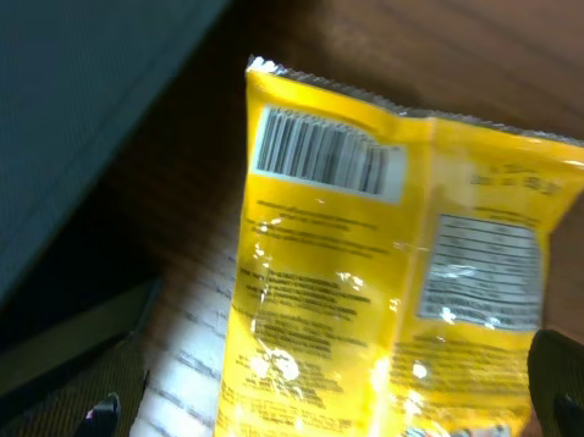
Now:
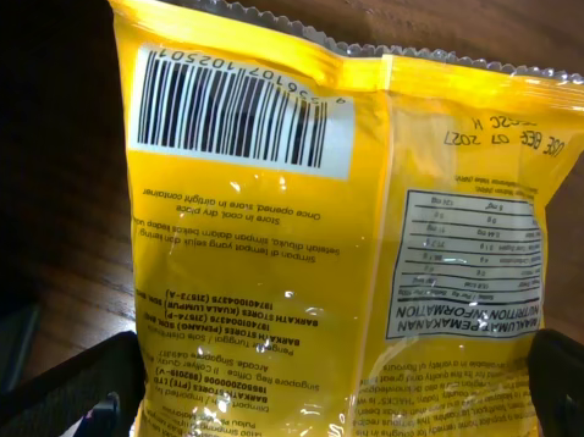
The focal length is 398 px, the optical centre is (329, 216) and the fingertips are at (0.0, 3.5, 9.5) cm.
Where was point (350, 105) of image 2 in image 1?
[402, 152]
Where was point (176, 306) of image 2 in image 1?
[273, 281]
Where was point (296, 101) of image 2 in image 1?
[366, 148]
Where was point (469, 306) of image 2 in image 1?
[481, 301]
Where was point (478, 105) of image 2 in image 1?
[494, 156]
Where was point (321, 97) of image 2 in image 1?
[383, 144]
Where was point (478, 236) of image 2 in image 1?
[489, 250]
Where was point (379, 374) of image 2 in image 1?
[410, 341]
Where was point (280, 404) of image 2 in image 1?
[339, 355]
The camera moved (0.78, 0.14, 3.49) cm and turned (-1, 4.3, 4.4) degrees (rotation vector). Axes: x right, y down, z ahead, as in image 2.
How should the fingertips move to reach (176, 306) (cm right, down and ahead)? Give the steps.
Same point in image 1: (273, 281)
Lens distortion: small
Without the rotation = (273, 281) rotated by (1, -4.3, -4.4) degrees = (247, 280)
Parallax in x = 247 - 176 = 71 px
Pixels from centre = 247 - 329 = -82 px
Depth = (focal length * move right - pixels from centre * move ahead) / parallax = (398 * 0.78 - (-82) * 3.49) / 71 = (310.44 - (-286.18)) / 71 = 596.62 / 71 = 8.4 cm
Right of the camera = (x - centre x) * depth / focal length = (176 - 329) * 8.4 / 398 = -3.2 cm
Down from the camera = (y - centre y) * depth / focal length = (306 - 216) * 8.4 / 398 = 1.9 cm
From the fingertips = (right, down, depth) - fingertips = (-3.2, 1.9, 8.4) - (0.0, 3.5, 9.5) = (-3.2, -1.6, -1.1) cm
Between the fingers? no
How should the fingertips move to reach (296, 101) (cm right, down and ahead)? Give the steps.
Same point in image 1: (366, 148)
Lens distortion: small
Without the rotation = (366, 148) rotated by (1, -4.3, -4.4) degrees = (331, 140)
Parallax in y = 140 - 101 = 39 px
Pixels from centre = 140 - 216 = -76 px
Depth = (focal length * move down - pixels from centre * move ahead) / parallax = (398 * 0.14 - (-76) * 3.49) / 39 = (55.72 - (-265.24)) / 39 = 320.96 / 39 = 8.2 cm
Right of the camera = (x - centre x) * depth / focal length = (296 - 329) * 8.2 / 398 = -0.7 cm
Down from the camera = (y - centre y) * depth / focal length = (101 - 216) * 8.2 / 398 = -2.4 cm
From the fingertips = (right, down, depth) - fingertips = (-0.7, -2.4, 8.2) - (0.0, 3.5, 9.5) = (-0.7, -5.9, -1.3) cm
Between the fingers? no
